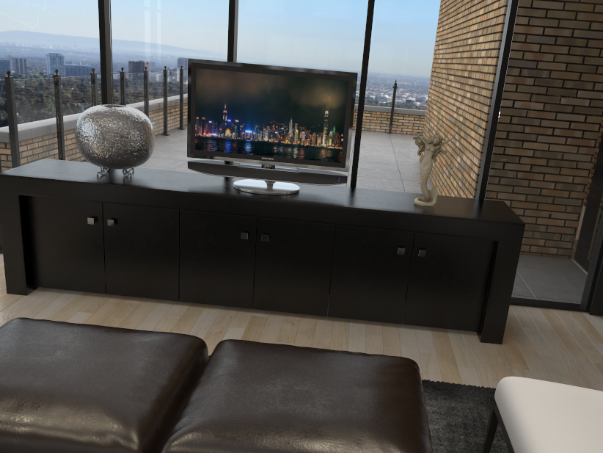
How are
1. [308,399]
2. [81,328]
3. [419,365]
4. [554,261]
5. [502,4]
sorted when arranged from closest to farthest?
[308,399] < [81,328] < [419,365] < [502,4] < [554,261]

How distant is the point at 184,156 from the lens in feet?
14.8

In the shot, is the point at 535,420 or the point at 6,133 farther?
the point at 6,133

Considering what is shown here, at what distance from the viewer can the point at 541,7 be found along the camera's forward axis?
4.08 metres

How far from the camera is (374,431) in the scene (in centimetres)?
190

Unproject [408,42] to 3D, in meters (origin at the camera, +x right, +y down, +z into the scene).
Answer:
(0.67, -1.14, 4.20)

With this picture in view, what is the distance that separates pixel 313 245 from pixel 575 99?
192 cm

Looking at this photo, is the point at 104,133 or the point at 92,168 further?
the point at 92,168

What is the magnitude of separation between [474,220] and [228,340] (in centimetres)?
174

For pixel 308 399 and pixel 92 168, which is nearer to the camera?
pixel 308 399

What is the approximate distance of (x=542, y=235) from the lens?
4395 millimetres

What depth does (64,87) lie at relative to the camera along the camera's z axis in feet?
14.7

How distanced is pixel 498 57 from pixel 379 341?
193 centimetres

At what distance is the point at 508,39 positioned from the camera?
4083 millimetres

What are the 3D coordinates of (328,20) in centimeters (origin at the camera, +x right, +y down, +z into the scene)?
(17, -127, 422)

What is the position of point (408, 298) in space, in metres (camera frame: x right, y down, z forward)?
(0.64, 0.43, 3.86)

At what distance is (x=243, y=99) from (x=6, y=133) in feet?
5.99

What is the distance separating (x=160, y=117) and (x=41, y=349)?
2.49 m

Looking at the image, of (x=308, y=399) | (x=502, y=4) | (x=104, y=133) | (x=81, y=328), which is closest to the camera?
(x=308, y=399)

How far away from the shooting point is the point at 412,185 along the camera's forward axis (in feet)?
14.5

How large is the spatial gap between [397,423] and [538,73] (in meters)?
2.96

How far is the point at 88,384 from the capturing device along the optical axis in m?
2.05

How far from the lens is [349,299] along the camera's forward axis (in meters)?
3.90
